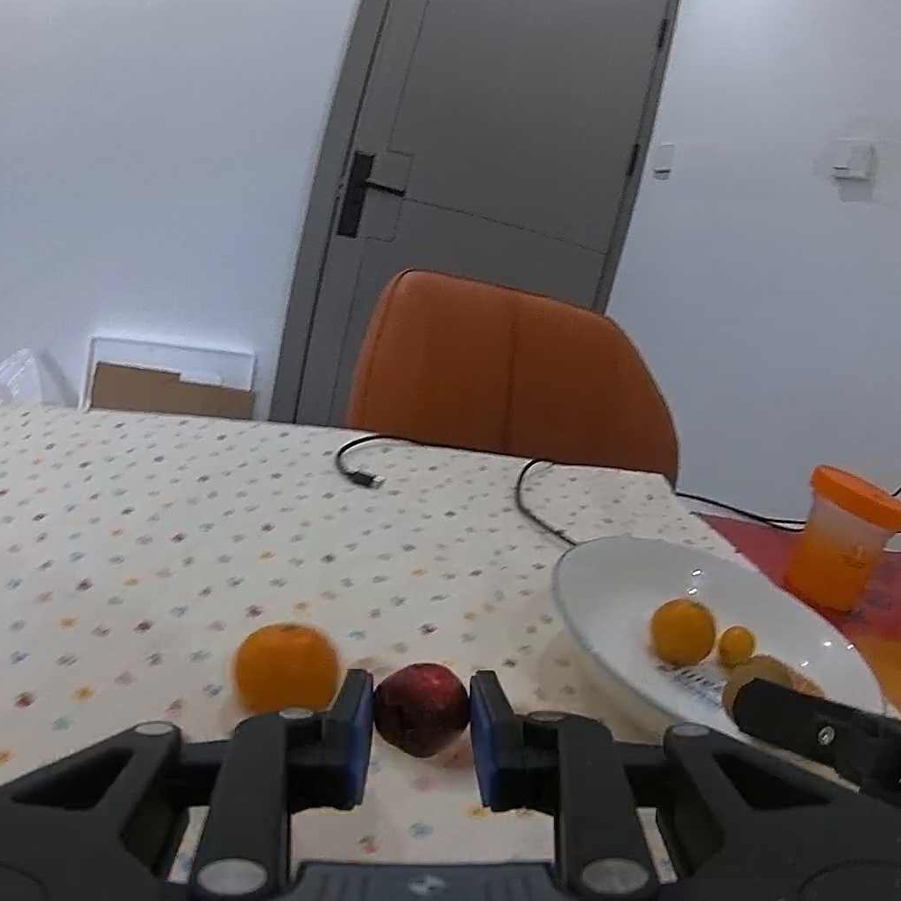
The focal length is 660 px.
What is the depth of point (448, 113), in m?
1.469
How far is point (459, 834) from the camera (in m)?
0.218
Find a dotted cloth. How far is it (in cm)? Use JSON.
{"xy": [44, 581], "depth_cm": 29.0}
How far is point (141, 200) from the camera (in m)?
1.415
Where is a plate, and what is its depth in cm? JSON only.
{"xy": [608, 585], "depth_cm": 37.8}
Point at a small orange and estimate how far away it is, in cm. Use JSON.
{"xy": [287, 664], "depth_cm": 24.2}
